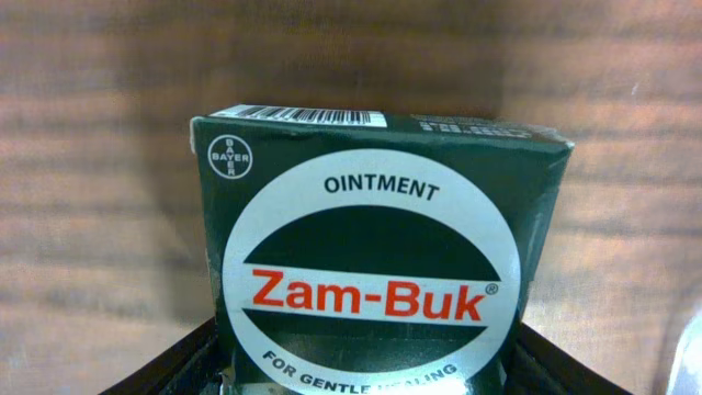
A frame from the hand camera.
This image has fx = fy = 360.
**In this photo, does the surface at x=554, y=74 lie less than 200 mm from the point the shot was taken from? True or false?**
True

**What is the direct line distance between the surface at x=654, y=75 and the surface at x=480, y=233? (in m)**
~0.070 m

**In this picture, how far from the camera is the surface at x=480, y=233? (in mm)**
Roughly 62 mm.

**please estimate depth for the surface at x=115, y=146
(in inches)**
Maybe 3.6 in.

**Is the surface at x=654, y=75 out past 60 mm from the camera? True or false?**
True

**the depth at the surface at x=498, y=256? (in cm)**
About 6.3 cm.

